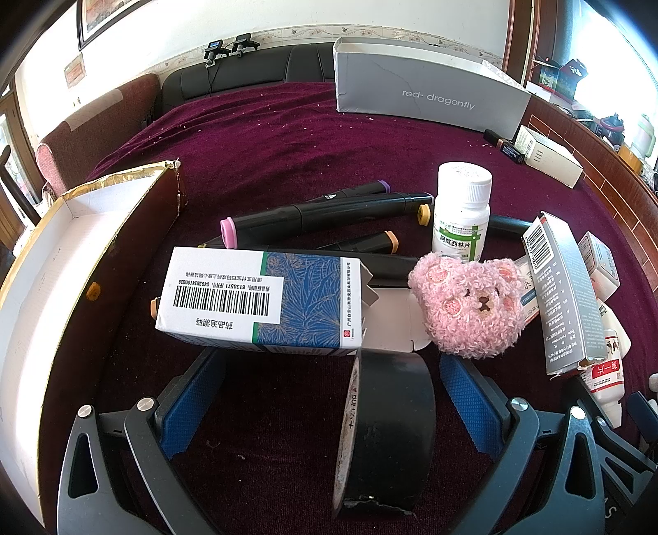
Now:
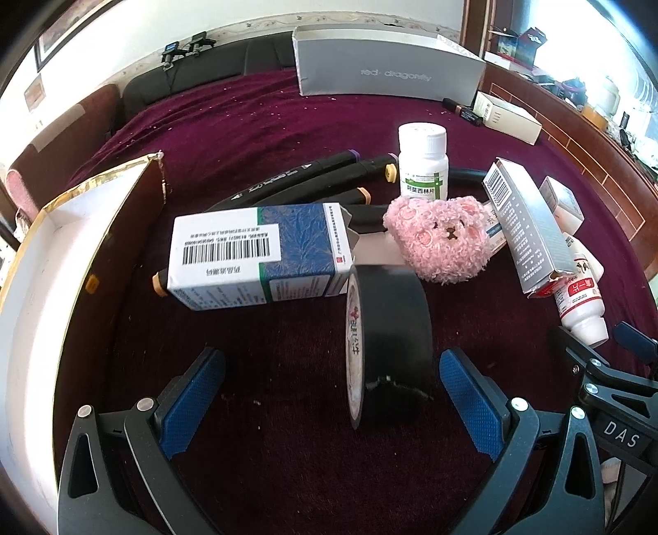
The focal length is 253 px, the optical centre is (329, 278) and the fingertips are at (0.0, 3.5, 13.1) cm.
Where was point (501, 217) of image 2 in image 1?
[538, 282]
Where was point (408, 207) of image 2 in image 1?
[439, 267]
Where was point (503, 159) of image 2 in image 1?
[548, 214]
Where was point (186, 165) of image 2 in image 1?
[208, 174]
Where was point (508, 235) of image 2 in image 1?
[542, 305]
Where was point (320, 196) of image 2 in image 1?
[344, 236]
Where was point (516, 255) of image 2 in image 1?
[547, 329]
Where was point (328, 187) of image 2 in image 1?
[354, 223]
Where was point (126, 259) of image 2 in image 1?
[133, 268]
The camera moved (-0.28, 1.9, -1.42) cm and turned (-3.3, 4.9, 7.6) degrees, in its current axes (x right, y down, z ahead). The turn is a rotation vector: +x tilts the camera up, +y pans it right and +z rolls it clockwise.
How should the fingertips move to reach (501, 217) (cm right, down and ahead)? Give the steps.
In image 1: (538, 282)
Lens distortion: too large to triangulate
Estimated depth ~ 13.1 cm
Right of the camera ~ 11.0 cm
Down from the camera ~ -3.9 cm
Offset = (right, down, depth) - fingertips = (11.0, -3.9, 13.1) - (0.0, 3.5, 13.1) = (11.0, -7.4, 0.0) cm
Would the fingertips close on that exact spot? no
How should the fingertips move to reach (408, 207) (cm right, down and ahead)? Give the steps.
In image 1: (439, 267)
Lens distortion: too large to triangulate
Estimated depth ~ 11.5 cm
Right of the camera ~ 3.8 cm
Down from the camera ~ -3.4 cm
Offset = (right, down, depth) - fingertips = (3.8, -3.4, 11.5) - (0.0, 3.5, 13.1) = (3.8, -6.9, -1.6) cm
Would the fingertips close on that exact spot? no
